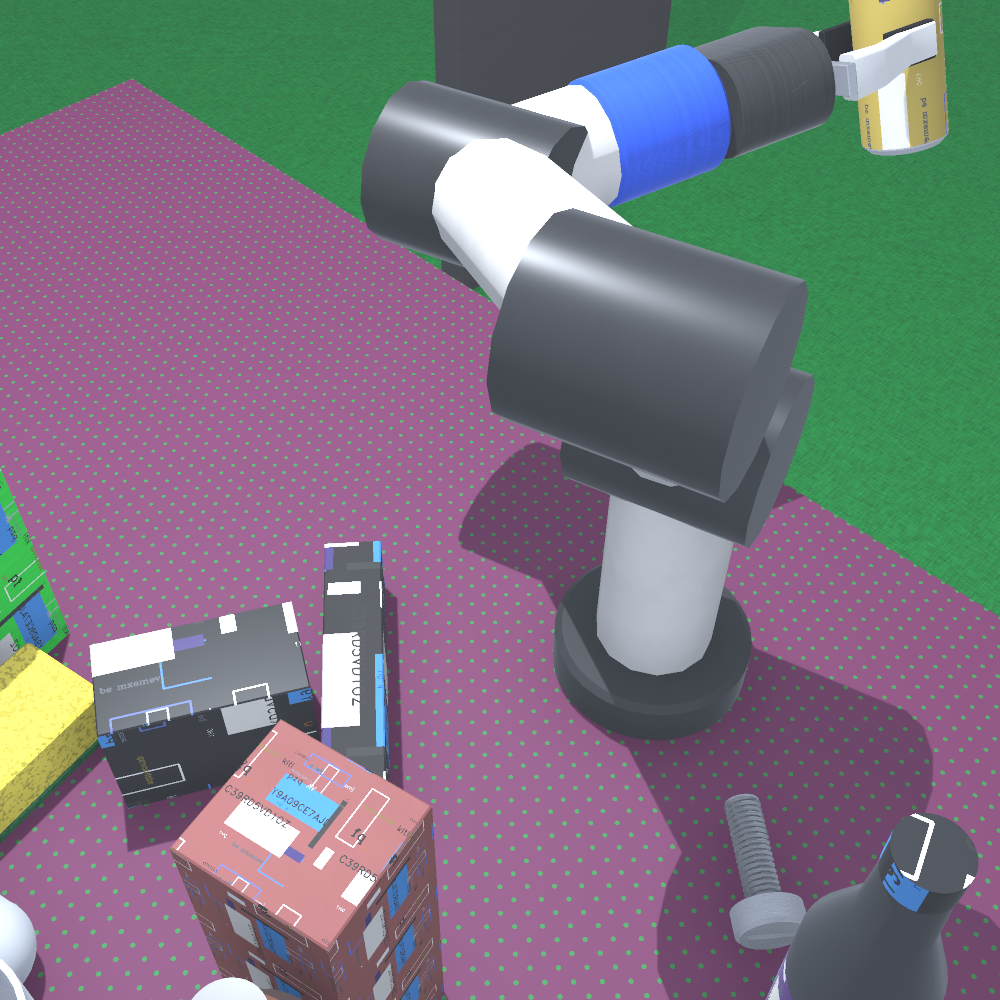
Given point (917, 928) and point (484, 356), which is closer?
point (917, 928)

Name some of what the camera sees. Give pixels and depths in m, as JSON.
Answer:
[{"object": "box", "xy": [197, 700], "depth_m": 0.645}]

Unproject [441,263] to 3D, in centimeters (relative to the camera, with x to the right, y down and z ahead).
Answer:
(-11.5, -46.6, 241.9)

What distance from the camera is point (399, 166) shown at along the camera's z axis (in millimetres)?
642

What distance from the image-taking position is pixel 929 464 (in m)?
2.126

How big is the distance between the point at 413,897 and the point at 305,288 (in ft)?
2.004

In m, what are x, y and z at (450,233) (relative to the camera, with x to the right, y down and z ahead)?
(-0.025, -0.133, 0.614)

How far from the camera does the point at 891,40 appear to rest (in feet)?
2.297

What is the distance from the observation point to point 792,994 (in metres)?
0.505

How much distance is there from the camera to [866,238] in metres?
2.568

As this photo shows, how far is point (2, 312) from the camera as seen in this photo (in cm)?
97.8

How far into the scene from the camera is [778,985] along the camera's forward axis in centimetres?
52.7

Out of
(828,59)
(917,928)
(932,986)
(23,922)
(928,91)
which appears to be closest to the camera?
(917,928)

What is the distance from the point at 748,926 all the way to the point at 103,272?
2.378 feet

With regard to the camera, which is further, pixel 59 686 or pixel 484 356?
pixel 484 356

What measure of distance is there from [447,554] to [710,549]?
232mm

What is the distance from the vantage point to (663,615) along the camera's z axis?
2.189ft

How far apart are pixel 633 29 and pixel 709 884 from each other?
2.043m
